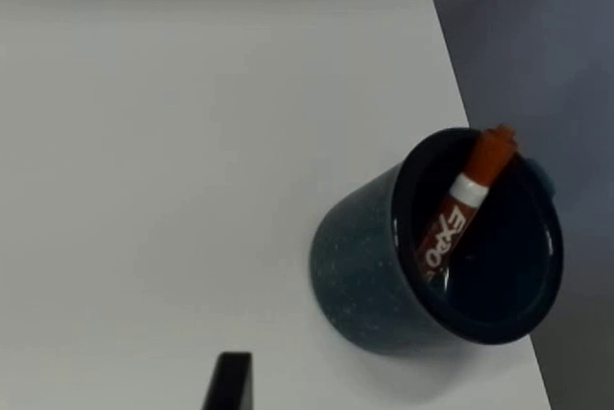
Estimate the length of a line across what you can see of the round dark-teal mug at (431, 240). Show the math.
Real size ≈ 12.8 cm
Edges: (310, 252), (559, 228)
Size in the image = √((559 - 310)² + (252 - 228)²) = 250 px
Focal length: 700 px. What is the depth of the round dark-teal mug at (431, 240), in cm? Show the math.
Distance = focal length · real size / size in the image = 700 · 12.8 / 250 = 35.8 cm
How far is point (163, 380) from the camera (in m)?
0.34
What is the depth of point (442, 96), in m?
0.46
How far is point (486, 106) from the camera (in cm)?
127.9
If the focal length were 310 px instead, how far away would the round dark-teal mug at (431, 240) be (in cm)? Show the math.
Distance = focal length · real size / size in the image = 310 · 12.8 / 250 = 15.9 cm
